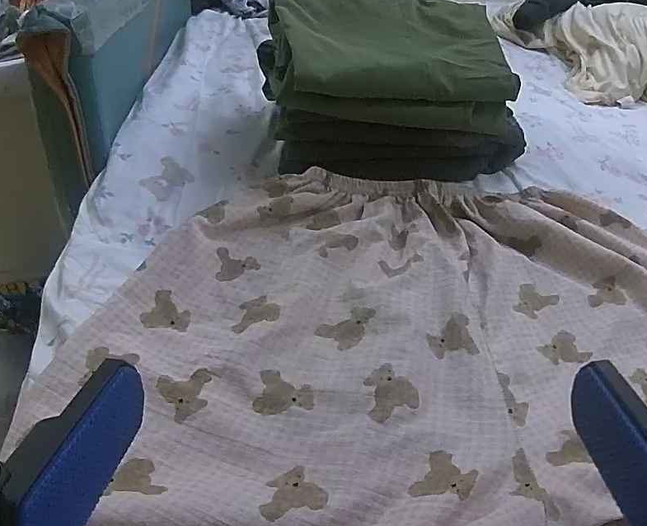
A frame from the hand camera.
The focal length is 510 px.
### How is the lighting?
Rather dim and muted

### Estimate the distance from the camera to the teal box at (96, 53). Use m.
0.478

### The point at (582, 260) closer than 0.92 m to the lens? Write 1 for yes and 0 for no.
1

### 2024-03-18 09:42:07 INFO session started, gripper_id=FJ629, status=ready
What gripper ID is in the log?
The gripper ID in the log is FJ629.

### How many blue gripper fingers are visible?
Two

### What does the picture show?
A gripper with blue pads is over a bed where a pale pink garment with a teddy bear print lies spread out in front of a stack of folded dark green clothes.

